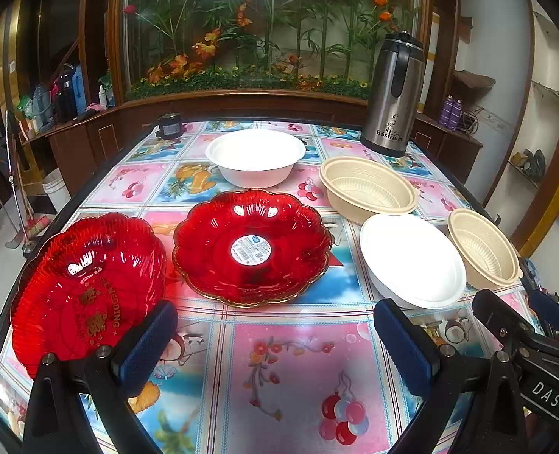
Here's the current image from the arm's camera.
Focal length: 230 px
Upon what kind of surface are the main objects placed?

They are placed on a table covered with a colourful cloth patterned with flowers and fruit.

From the camera, how far is the table at pixel x=298, y=381, in centimetres?

15.5 cm

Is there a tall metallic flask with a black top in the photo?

Yes, a tall metallic flask with a black top is visible.

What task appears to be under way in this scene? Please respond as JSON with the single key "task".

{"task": "handling or arranging bowls"}

